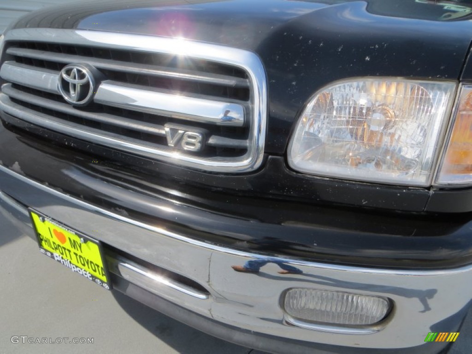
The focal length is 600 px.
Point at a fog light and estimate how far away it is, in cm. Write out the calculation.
Pixel: (335, 307)
Endpoints: (284, 303), (388, 311)
Size in pixels = sqrt((388 - 284)^2 + (311 - 303)^2) = 104 px
Physical size: about 19.7 cm
Depth = focal length * physical size / size in pixels = 600 * 19.7 / 104 = 113.7 cm
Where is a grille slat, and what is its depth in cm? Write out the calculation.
Pixel: (133, 70)
Endpoints: (6, 51), (248, 85)
Size in pixels = sqrt((248 - 6)^2 + (85 - 51)^2) = 244 px
Physical size: about 50.6 cm
Depth = focal length * physical size / size in pixels = 600 * 50.6 / 244 = 124.4 cm
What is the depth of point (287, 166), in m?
1.149
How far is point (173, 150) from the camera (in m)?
1.227
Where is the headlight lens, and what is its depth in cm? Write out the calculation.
Pixel: (373, 131)
Endpoints: (289, 145), (449, 111)
Size in pixels = sqrt((449 - 289)^2 + (145 - 111)^2) = 164 px
Physical size: about 30.3 cm
Depth = focal length * physical size / size in pixels = 600 * 30.3 / 164 = 110.9 cm
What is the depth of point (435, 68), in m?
1.049
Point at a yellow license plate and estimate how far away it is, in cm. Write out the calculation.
Pixel: (71, 250)
Endpoints: (30, 213), (111, 284)
Size in pixels = sqrt((111 - 30)^2 + (284 - 213)^2) = 108 px
Physical size: about 25.2 cm
Depth = focal length * physical size / size in pixels = 600 * 25.2 / 108 = 140.0 cm
